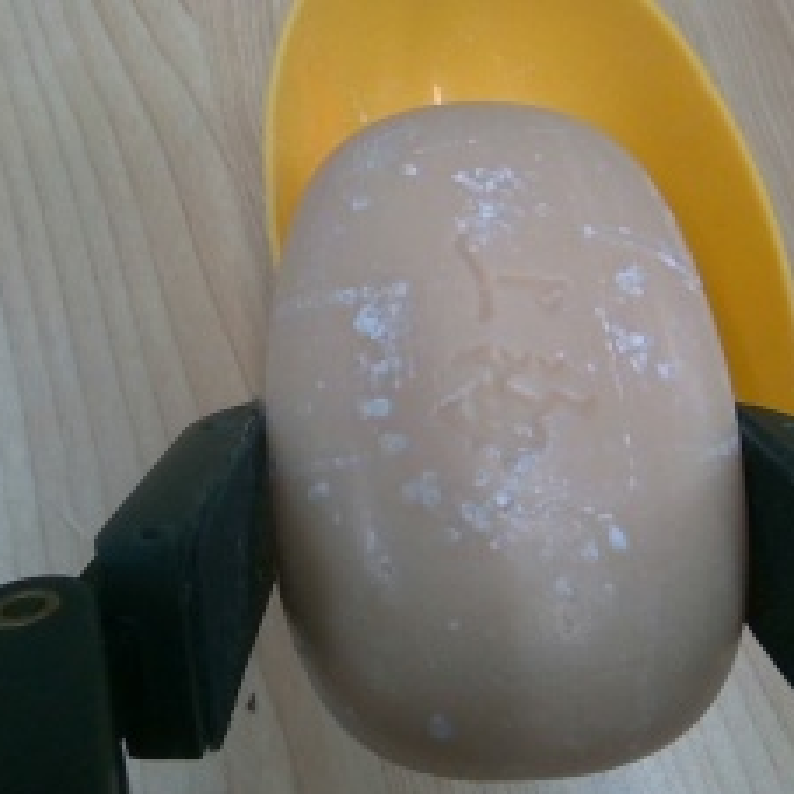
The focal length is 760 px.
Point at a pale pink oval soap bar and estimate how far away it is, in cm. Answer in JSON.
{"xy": [501, 410], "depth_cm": 7.5}
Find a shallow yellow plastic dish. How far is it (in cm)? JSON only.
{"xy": [589, 61], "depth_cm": 13.2}
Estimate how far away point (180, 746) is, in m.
0.068
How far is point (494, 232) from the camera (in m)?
0.082
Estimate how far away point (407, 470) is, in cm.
7.5
